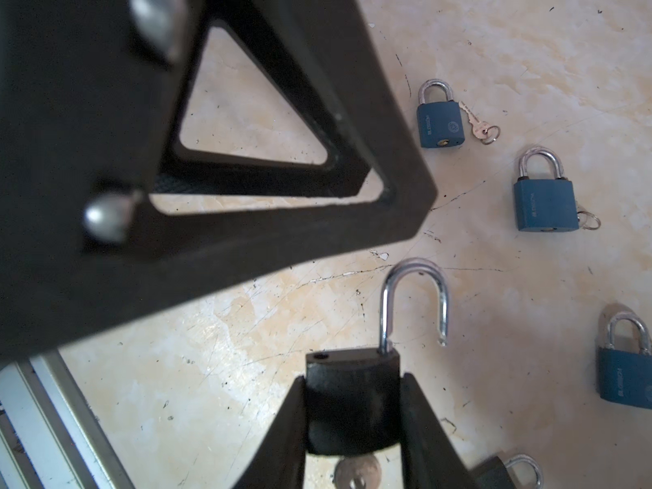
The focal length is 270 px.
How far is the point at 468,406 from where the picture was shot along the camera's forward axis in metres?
0.200

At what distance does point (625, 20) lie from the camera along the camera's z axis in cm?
24.6

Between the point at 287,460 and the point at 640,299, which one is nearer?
the point at 287,460

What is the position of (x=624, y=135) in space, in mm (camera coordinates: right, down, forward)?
(272, -93, 224)

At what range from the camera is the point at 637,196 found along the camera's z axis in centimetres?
21.4

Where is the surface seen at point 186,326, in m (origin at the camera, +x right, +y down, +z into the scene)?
(-0.111, 0.061, 0.233)

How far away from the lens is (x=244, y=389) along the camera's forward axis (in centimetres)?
21.9

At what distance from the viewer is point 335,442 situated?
0.278ft

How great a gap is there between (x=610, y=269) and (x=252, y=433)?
12.17 inches

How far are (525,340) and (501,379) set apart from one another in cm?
3.5

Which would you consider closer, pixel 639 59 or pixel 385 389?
pixel 385 389

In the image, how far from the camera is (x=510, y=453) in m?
0.191

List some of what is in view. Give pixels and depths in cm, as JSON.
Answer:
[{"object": "black padlock", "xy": [352, 406], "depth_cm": 8.4}]

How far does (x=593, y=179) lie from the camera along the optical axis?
0.220m

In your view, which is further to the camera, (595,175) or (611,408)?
(595,175)

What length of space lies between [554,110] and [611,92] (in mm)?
59

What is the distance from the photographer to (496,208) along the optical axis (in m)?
0.225

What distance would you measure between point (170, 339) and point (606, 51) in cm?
47.0
